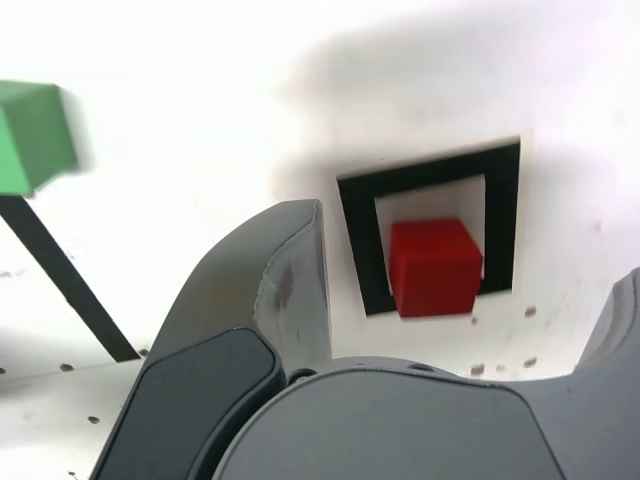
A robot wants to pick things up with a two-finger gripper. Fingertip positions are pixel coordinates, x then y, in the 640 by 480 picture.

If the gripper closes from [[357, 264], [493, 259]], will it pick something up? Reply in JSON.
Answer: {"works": true}

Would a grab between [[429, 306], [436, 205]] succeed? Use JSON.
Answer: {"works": true}

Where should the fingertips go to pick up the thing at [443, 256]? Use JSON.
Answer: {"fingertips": [[360, 257], [491, 266]]}

